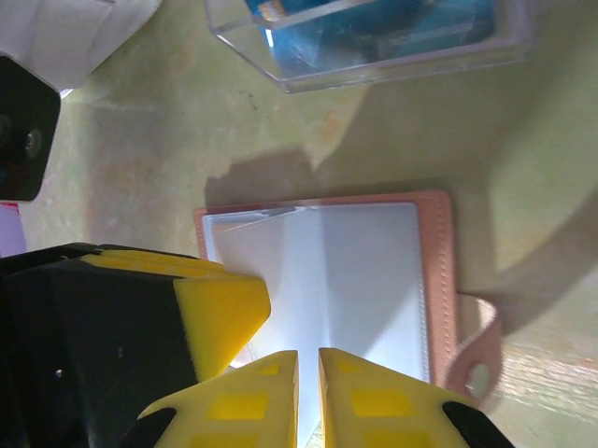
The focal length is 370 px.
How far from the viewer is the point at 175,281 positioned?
10.6cm

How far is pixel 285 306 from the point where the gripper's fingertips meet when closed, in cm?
5.8

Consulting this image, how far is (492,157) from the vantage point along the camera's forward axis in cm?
12.7

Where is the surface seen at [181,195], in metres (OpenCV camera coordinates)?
(-0.083, -0.020, 0.251)

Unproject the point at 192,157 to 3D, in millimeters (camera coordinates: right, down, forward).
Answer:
(-71, -44, 236)

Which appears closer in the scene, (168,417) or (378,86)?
(168,417)

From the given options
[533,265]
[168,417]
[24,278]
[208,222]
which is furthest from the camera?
[208,222]

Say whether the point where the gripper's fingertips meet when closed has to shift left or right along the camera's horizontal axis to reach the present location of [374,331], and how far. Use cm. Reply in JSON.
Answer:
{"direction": "right", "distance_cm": 2.9}

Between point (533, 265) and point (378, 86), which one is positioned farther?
point (378, 86)

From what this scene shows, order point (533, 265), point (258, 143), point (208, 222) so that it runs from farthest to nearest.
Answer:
point (208, 222) → point (258, 143) → point (533, 265)

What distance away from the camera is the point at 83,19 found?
0.218 meters

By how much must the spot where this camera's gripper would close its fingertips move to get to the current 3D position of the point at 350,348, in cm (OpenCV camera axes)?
(2.0, 1.9, 7.0)

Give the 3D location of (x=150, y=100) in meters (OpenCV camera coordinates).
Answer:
(-0.107, -0.088, 0.256)

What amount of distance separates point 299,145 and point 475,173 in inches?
3.26

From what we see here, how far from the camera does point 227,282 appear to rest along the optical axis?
0.393 feet

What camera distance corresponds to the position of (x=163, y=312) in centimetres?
10.5

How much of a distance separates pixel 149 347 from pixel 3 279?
45 mm

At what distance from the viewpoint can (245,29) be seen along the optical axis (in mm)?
190

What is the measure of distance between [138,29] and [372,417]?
0.277m

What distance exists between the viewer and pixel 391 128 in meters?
0.148

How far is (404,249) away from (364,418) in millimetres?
90

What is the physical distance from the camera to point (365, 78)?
15.2cm

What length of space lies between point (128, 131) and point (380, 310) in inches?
9.47

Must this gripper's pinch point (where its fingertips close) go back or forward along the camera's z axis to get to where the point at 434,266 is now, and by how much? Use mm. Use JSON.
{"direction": "forward", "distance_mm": 43}

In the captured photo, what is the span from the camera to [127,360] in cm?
10.4

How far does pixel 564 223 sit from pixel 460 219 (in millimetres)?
33
